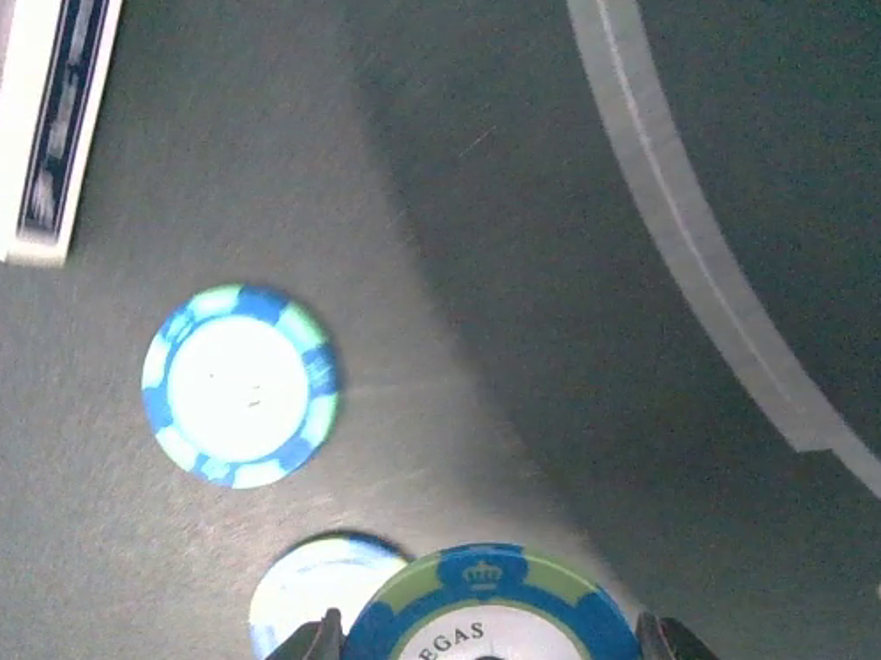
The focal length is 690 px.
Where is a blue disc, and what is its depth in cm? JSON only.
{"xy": [239, 367], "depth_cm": 13.8}
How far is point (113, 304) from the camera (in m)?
0.14
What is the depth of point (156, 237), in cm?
13.9
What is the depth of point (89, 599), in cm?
15.1
